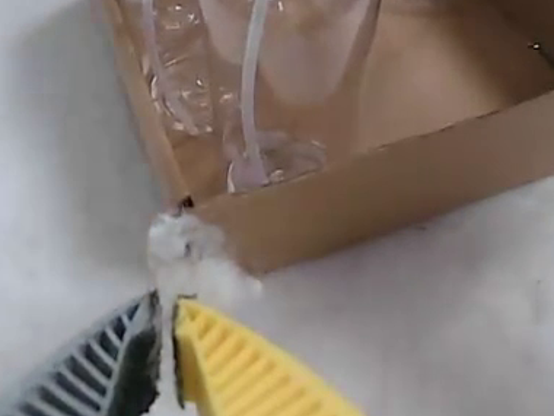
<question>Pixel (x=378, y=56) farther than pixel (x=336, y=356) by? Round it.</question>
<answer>0.06 m</answer>
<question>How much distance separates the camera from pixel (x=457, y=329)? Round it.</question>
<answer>0.19 m</answer>
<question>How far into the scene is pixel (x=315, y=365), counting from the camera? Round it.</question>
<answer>0.19 m</answer>
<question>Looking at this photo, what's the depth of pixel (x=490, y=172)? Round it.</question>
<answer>0.21 m</answer>
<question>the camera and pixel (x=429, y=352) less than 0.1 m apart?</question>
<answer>No</answer>
